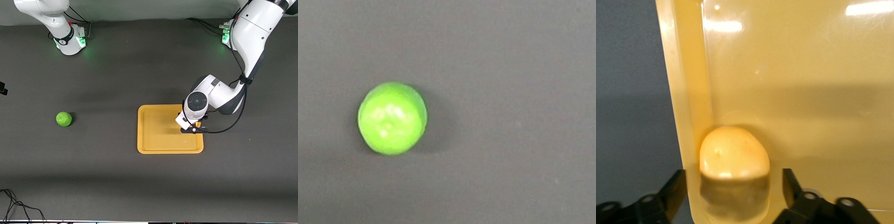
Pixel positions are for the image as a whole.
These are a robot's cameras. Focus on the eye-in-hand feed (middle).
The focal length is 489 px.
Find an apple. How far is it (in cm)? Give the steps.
Pixel: (392, 119)
Endpoints: (392, 82), (392, 155)
Span in the image = 155 - 82 = 73 px
True span ≈ 8.0 cm
Depth = focal length × true span / span in the image = 489 × 8.0 / 73 = 53.6 cm
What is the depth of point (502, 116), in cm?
57.7
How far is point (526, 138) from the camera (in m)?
0.584
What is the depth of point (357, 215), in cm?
60.9
